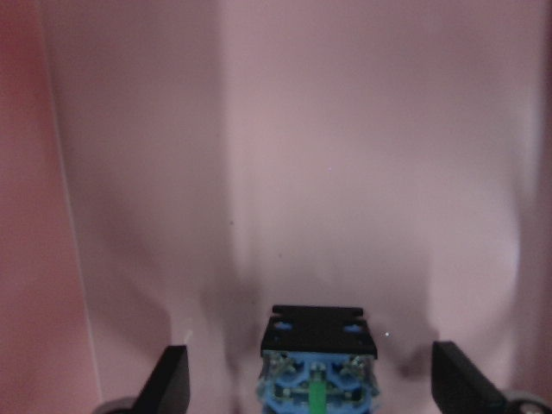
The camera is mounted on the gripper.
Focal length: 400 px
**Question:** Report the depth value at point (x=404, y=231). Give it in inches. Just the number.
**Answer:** 5.3

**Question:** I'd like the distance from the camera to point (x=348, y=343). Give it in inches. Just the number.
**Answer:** 4.7

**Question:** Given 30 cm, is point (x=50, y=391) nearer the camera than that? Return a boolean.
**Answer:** true

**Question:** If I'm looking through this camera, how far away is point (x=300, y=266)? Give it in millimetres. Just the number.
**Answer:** 141

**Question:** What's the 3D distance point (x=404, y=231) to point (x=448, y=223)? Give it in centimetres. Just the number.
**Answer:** 1.5

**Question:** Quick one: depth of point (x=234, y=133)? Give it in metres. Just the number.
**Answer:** 0.132

